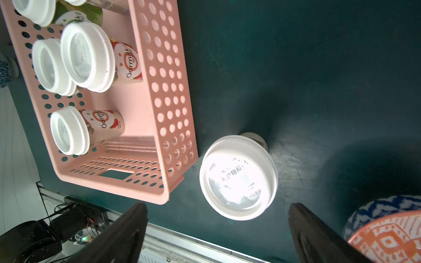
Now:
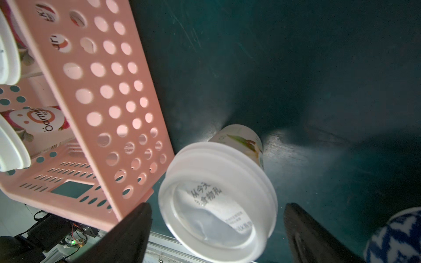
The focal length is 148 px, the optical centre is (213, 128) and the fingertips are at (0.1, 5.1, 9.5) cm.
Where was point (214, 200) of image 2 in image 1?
[236, 175]
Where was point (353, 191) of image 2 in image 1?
[336, 189]
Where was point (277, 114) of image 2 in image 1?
[279, 126]
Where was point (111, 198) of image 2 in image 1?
[164, 171]
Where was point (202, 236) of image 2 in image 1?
[225, 202]
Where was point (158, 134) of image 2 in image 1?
[190, 135]
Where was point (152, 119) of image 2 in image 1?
[188, 124]
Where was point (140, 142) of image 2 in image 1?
[180, 138]
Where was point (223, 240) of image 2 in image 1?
[238, 204]
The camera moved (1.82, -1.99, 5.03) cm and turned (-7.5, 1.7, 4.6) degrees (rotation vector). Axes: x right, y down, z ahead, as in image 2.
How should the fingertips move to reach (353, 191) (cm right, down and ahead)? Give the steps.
Same point in image 1: (336, 189)
Lens distortion: small
Corrected for the turn = (336, 189) rotated by (7.5, -1.7, -4.6) degrees = (328, 157)
Parallax in y = 157 - 191 = -34 px
Pixels from centre = 157 - 128 = 29 px
Depth = (focal length × move down - pixels from centre × move ahead) / parallax = (148 × (-1.99) - 29 × 5.03) / (-34) = (-294.52 - 145.87) / (-34) = -440.39 / (-34) = 13.0 cm
Right of the camera ≈ 12.3 cm
Down from the camera ≈ 5.2 cm
From the fingertips = (right, down, depth) - fingertips = (12.3, 5.2, 13.0) - (0.1, 5.1, 9.5) = (12.2, 0.1, 3.5) cm
Between the fingers? no
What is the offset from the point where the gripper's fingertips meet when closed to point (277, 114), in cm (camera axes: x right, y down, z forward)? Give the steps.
Same point in image 1: (279, 126)
Lens distortion: small, but non-square pixels can throw off triangulation
Estimated depth ≈ 12.6 cm
Right of the camera = (x - centre x) × depth / focal length = (277 - 213) × 12.6 / 148 = 5.4 cm
Down from the camera = (y - centre y) × depth / focal length = (114 - 128) × 12.6 / 148 = -1.2 cm
From the fingertips = (right, down, depth) - fingertips = (5.4, -1.2, 12.6) - (0.1, 5.1, 9.5) = (5.3, -6.3, 3.1) cm
Between the fingers? no
